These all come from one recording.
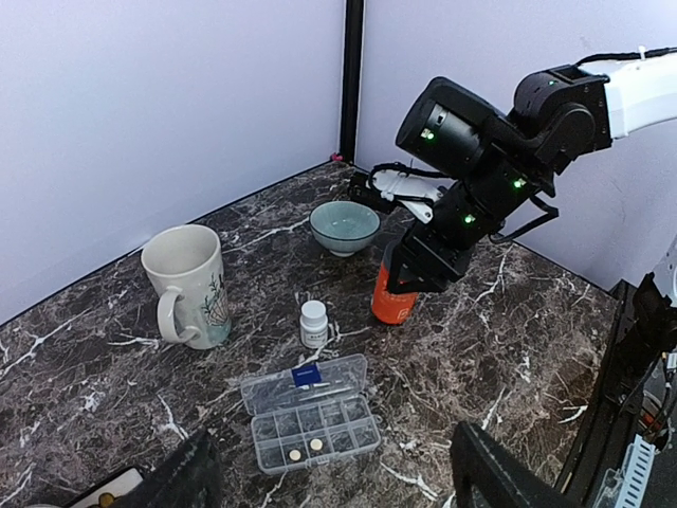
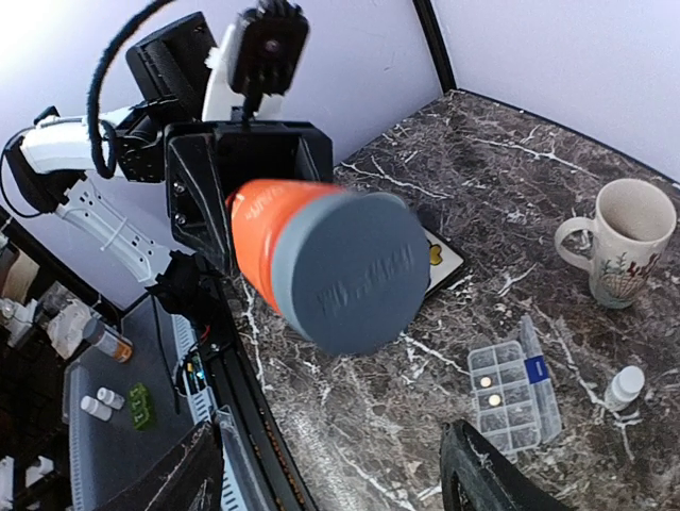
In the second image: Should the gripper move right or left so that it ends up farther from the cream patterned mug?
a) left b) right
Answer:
a
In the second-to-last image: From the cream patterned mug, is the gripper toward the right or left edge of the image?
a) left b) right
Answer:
b
